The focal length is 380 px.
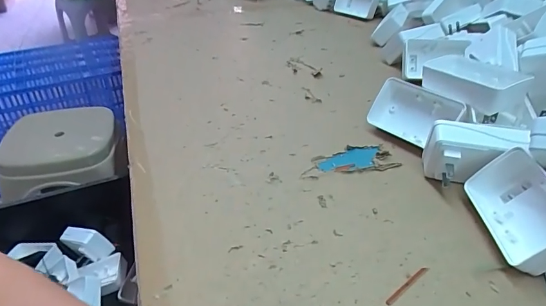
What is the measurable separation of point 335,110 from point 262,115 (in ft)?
0.300

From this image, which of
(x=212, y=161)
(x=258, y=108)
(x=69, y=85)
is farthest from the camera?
(x=69, y=85)

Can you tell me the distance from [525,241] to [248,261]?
209mm

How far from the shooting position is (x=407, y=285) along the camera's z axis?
10.30 inches

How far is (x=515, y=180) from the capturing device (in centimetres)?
31.5

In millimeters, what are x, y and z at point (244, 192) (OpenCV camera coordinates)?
(-25, 35, 341)

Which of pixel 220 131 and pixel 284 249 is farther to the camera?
pixel 220 131

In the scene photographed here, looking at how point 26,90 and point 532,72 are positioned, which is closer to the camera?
point 532,72

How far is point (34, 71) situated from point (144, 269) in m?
1.708

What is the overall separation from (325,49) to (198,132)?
31.8 cm

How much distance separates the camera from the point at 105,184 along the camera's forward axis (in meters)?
0.683

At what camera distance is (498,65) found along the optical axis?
0.410 metres

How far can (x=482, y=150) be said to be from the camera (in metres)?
0.319

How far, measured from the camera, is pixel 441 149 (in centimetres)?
32.6

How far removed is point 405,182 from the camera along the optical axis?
1.160 ft

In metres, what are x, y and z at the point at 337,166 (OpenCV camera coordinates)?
(0.063, 0.013, 0.374)

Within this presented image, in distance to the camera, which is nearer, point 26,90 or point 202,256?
point 202,256

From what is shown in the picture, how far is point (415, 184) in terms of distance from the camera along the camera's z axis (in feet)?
1.157

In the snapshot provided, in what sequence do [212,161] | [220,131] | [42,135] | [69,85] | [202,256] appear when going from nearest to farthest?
[202,256], [212,161], [220,131], [42,135], [69,85]

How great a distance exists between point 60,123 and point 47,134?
0.167ft

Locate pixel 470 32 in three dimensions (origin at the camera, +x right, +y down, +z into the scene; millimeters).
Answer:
(313, -191, 603)

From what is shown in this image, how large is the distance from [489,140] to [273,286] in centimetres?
21.7

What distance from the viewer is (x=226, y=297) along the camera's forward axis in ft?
0.829
